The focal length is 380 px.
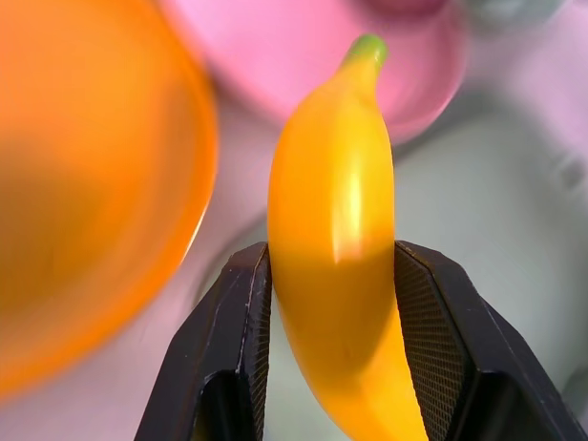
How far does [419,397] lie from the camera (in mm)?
81

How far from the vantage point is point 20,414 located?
13.4cm

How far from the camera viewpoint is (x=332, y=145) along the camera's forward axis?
0.094m

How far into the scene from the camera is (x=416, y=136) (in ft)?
0.751

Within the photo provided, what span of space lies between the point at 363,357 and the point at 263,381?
0.095ft

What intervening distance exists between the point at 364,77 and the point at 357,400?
92 mm

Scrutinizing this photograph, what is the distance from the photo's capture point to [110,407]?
0.471 ft

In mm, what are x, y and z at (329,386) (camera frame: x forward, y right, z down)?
(97, 9, 43)

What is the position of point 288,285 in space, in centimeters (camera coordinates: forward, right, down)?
(9.6, -0.1, 1.7)

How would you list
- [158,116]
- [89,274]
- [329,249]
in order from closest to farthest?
1. [329,249]
2. [89,274]
3. [158,116]

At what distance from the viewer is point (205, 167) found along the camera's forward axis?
16.3 cm

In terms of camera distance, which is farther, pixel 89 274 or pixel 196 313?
pixel 89 274

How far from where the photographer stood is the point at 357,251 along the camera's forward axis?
0.091m

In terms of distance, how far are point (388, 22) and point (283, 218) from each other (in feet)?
0.688

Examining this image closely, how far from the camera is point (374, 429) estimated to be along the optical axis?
9.8 cm

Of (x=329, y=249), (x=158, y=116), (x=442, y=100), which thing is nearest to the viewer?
(x=329, y=249)

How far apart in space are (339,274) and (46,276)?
118 mm

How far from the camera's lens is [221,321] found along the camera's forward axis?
0.069m

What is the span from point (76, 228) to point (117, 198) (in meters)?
0.020

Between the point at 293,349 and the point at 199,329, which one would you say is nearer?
the point at 199,329

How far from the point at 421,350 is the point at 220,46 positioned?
0.174m

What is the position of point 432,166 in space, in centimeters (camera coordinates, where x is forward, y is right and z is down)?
(22.9, 8.5, -3.3)
